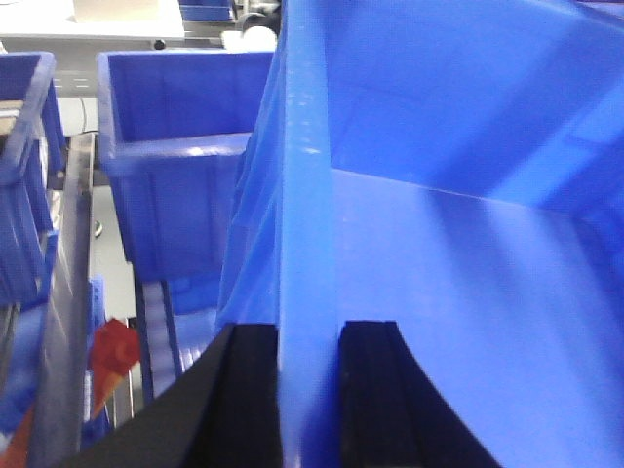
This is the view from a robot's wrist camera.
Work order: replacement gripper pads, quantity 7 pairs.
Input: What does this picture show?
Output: A close-up view over black gripper fingers shows a large blue surface with a raised vertical edge, with blue containers and a red item behind it.
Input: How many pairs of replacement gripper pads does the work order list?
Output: The work order lists 7 pairs of replacement gripper pads.
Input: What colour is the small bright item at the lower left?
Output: Red or orange-red
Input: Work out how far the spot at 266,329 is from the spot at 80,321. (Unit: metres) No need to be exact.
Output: ~0.47 metres
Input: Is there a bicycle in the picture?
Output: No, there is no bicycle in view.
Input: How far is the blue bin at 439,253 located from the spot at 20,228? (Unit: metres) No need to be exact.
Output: ~0.40 metres
